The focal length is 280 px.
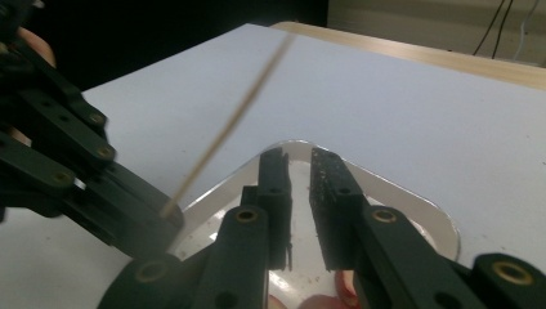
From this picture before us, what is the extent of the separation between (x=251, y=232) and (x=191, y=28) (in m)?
1.081

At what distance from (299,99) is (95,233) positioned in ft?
0.846

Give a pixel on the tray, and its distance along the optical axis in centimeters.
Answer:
(412, 198), 18.5 centimeters

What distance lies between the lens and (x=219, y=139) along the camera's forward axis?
0.286m

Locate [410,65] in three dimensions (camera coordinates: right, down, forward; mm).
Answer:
(174, -113, 354)

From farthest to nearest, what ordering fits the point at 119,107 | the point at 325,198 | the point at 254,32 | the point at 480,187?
the point at 254,32 → the point at 119,107 → the point at 480,187 → the point at 325,198

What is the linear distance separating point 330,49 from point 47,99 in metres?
0.376

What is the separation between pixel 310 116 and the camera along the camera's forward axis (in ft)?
0.978

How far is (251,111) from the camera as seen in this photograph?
0.319 meters

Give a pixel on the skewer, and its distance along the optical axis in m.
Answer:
(238,112), 0.320 m

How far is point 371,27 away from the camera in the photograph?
148.0cm

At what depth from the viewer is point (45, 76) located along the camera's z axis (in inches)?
4.89

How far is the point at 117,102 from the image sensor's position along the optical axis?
0.376 meters

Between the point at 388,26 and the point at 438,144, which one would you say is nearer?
the point at 438,144

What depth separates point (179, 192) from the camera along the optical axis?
23.7cm

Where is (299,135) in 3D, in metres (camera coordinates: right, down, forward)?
(0.026, -0.018, 0.276)

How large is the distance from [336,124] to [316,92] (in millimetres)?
69

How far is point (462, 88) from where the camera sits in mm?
301

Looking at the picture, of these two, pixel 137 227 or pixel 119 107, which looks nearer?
pixel 137 227
